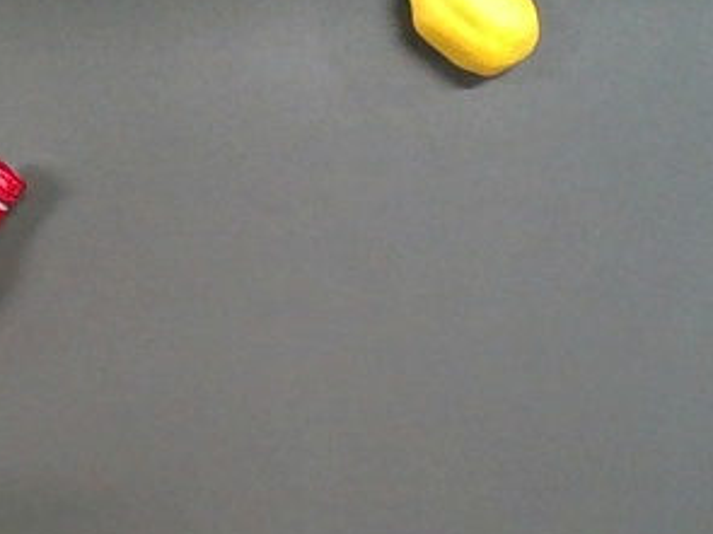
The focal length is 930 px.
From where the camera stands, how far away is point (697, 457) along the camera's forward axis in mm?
652

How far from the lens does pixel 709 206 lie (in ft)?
2.10

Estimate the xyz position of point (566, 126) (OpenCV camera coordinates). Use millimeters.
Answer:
(128, -85, 623)

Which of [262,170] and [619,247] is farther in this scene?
[619,247]

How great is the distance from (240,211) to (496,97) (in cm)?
17.4

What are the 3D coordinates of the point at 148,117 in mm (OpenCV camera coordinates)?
(-130, -93, 579)

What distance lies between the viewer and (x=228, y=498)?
60.1cm

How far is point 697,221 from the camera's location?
641mm

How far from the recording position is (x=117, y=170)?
1.895 ft

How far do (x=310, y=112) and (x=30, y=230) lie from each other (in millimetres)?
190

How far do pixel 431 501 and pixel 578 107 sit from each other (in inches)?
10.55

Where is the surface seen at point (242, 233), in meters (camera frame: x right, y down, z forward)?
(-0.073, -0.021, 0.593)

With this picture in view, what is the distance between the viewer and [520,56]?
0.58m

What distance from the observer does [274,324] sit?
599mm

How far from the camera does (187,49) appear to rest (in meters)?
0.58

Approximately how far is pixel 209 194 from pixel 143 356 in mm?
111

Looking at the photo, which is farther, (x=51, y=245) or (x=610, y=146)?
(x=610, y=146)

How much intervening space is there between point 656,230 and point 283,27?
269mm

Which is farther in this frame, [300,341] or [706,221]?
[706,221]

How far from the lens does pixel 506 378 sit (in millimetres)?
627

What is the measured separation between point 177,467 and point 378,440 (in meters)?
0.13
